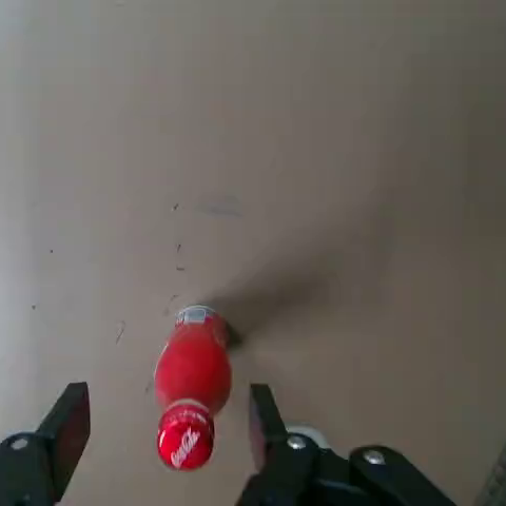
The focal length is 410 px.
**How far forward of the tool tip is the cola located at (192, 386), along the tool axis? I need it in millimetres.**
The cola located at (192, 386): 67 millimetres.

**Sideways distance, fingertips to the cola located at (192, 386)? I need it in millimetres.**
Close to 8 millimetres right.

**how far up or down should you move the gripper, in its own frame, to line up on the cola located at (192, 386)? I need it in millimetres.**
Go 26 millimetres down.

